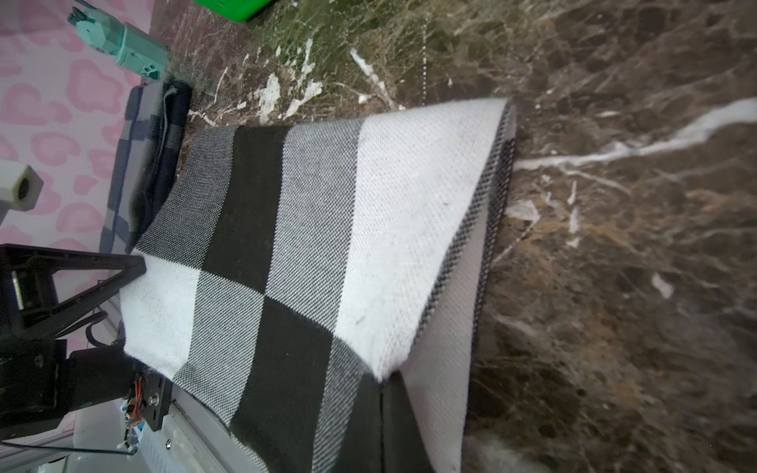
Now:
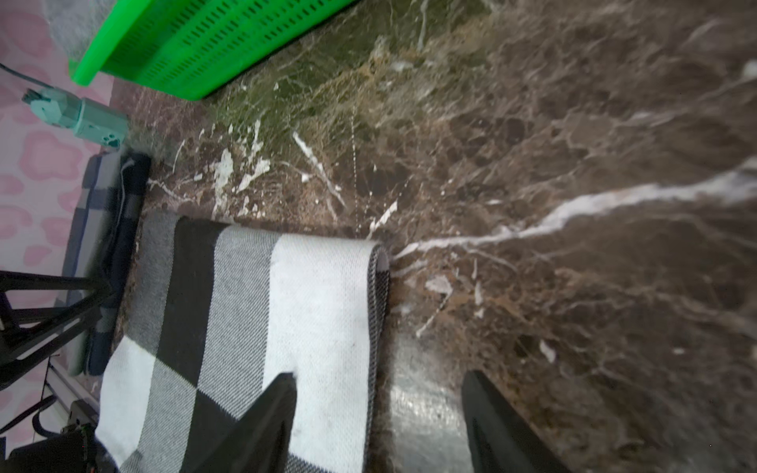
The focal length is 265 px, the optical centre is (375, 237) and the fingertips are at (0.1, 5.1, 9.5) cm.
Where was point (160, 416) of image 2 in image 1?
[215, 328]
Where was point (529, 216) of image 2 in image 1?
[657, 129]
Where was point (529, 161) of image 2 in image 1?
[667, 60]
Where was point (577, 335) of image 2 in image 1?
[709, 268]
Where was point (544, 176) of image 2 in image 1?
[687, 78]
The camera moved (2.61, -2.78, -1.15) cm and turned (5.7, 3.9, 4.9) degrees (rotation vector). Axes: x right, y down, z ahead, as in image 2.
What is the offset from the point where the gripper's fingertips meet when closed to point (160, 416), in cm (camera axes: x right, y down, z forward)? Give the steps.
In image 1: (215, 328)
Lens distortion: small, but non-square pixels can throw off triangulation
Estimated depth ≈ 22.8 cm
Right of the camera ≈ -18.5 cm
Down from the camera ≈ 14.4 cm
Offset = (right, down, depth) - fingertips = (-18.5, 14.4, 22.8) - (0.1, 5.1, 9.5) = (-18.6, 9.3, 13.3) cm
Between the fingers? no
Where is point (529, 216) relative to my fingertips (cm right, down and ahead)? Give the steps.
In image 1: (657, 129)
Lens distortion: small
With the camera's turn undone = (657, 129) rotated by (-5.7, -3.9, -4.9) degrees = (604, 144)
Shift in x = 604 - 529 = 75 px
Pixels from centre = 604 - 375 = 229 px
Depth = (focal length * move right - pixels from centre * move ahead) / shift = (265 * 2.61 - 229 * (-1.15)) / 75 = (691.65 - (-263.35)) / 75 = 955 / 75 = 12.7 cm
Right of the camera = (x - centre x) * depth / focal length = (529 - 375) * 12.7 / 265 = 7.4 cm
Down from the camera = (y - centre y) * depth / focal length = (216 - 237) * 12.7 / 265 = -1.0 cm
Offset = (right, down, depth) - fingertips = (7.4, -1.0, 12.7) - (0.1, 5.1, 9.5) = (7.3, -6.1, 3.2) cm
Between the fingers? no
